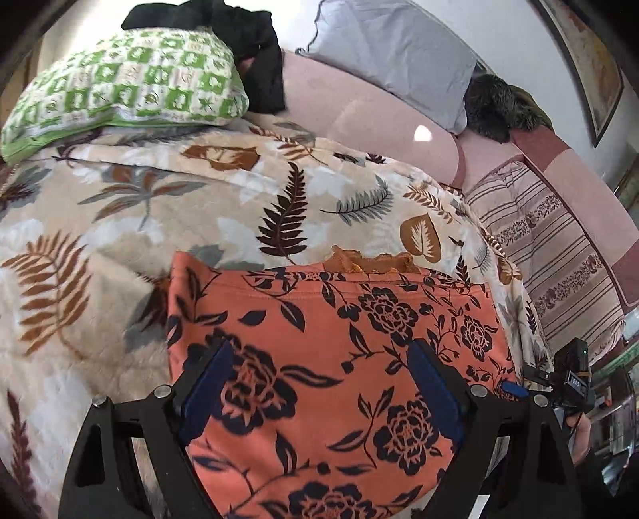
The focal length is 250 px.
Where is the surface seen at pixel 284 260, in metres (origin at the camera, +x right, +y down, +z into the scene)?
(-0.039, -0.017, 0.278)

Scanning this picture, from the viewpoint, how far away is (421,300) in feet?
0.989

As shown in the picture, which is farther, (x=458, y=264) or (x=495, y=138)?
(x=495, y=138)

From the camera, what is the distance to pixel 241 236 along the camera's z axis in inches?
10.69

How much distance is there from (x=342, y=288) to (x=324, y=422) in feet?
0.451

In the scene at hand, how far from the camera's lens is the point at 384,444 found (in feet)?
0.537

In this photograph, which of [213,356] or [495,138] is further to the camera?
[495,138]

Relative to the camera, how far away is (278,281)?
0.227m

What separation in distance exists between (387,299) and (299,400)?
0.525 feet

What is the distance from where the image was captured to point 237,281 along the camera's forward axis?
7.95 inches

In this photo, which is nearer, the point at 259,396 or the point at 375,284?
the point at 259,396

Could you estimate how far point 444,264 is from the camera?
44.0cm

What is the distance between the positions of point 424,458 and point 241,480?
0.163m

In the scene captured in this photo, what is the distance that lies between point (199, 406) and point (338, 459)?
0.133 meters

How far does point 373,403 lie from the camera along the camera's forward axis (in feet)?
0.614

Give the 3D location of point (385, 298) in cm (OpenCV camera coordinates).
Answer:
(7.8, 2.7, 27.7)

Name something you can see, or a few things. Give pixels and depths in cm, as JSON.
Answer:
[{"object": "cream plush blanket", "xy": [132, 224], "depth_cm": 20.9}]

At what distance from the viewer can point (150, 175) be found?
0.845 feet
